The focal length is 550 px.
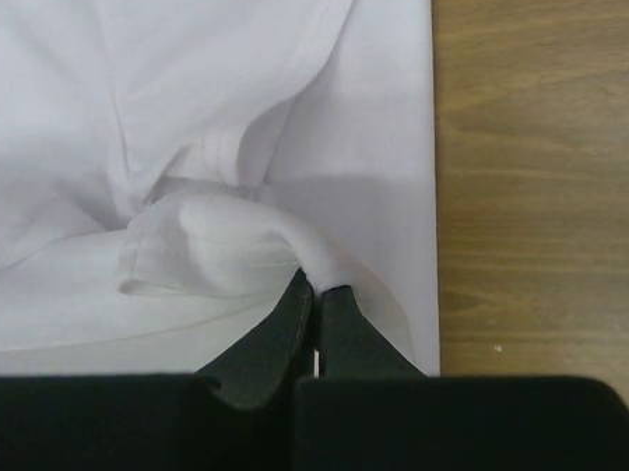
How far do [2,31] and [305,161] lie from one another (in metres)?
0.156

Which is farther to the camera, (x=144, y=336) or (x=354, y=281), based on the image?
(x=144, y=336)

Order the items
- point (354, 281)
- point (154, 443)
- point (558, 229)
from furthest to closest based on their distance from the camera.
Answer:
point (558, 229) > point (354, 281) > point (154, 443)

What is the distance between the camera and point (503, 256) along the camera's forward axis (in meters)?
0.211

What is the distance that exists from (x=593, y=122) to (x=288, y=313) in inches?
5.72

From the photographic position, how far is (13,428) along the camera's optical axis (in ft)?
0.112

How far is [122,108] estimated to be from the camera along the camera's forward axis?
0.228m

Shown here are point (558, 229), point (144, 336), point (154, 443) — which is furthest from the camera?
point (558, 229)

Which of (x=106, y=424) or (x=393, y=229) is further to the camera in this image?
(x=393, y=229)

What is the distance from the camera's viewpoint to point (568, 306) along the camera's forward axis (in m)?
0.207

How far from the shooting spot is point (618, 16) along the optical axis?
0.599 feet

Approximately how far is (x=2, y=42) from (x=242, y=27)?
12.0 cm

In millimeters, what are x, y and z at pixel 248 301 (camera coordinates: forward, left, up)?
(166, 20, -19)

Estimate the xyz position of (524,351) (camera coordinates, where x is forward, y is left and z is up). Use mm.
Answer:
(215, -83, -46)

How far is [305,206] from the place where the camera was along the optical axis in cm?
22.9

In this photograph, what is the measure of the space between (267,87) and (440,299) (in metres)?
0.110

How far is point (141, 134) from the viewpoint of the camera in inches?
8.80

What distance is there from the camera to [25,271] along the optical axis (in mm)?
191

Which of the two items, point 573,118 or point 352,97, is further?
point 352,97

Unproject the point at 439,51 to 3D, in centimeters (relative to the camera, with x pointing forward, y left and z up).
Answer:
(20.3, -4.8, 7.0)

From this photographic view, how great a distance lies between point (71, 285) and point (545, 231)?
0.169 metres

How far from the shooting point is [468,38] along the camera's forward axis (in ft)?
0.652

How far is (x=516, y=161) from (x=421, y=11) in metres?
0.067
